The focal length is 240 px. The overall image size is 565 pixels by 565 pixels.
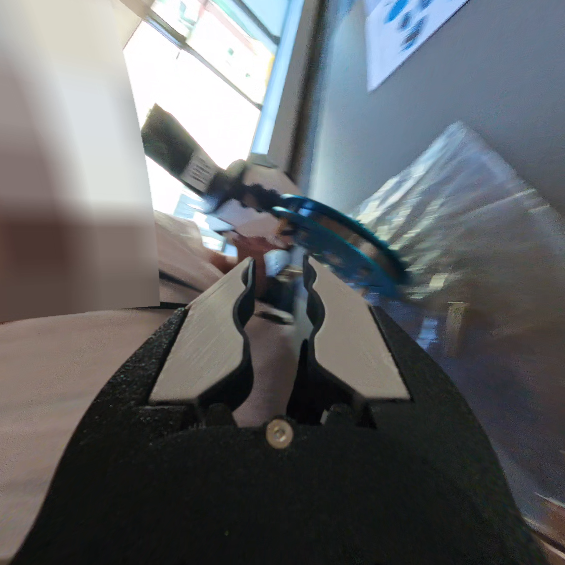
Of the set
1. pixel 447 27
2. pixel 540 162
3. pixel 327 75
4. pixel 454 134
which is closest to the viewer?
pixel 540 162

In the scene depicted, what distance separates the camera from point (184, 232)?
0.326 meters

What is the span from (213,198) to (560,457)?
1.017 ft

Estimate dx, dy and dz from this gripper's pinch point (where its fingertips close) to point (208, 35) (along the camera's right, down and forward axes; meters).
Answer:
(-0.729, -2.434, 2.195)

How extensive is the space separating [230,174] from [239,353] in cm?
23.5

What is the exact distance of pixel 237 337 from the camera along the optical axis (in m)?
0.080

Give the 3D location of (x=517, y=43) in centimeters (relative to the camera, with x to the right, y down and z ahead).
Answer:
(19.3, -19.6, 19.4)

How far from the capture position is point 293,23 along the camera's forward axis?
2.933 metres

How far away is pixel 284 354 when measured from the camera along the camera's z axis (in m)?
0.295

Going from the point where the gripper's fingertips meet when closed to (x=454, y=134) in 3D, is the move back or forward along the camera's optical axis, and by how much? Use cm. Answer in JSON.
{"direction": "forward", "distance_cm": 6.0}

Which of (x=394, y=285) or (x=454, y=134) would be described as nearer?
(x=394, y=285)

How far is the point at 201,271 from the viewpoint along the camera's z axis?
327mm

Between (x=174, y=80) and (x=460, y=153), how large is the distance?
2664mm

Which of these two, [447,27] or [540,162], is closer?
[540,162]

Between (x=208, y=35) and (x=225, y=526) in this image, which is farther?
(x=208, y=35)

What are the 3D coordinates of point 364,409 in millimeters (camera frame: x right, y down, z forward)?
(22, 34, 63)

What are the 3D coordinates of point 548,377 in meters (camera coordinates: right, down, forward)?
(0.140, 0.050, 0.124)

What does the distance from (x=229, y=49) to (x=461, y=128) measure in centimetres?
332.4

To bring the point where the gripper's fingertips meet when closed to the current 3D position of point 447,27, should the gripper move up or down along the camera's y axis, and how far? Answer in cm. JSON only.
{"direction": "up", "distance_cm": 26.6}

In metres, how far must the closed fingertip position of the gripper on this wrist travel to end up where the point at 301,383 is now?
0.167

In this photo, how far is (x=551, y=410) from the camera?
120mm

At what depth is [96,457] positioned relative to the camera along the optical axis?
51 mm

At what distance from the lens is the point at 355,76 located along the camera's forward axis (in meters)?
0.388

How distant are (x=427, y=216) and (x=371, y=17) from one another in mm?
442

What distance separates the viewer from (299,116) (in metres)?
2.578

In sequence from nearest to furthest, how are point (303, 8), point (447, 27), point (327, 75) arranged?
point (447, 27) → point (327, 75) → point (303, 8)

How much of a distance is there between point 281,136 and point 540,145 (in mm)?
2611
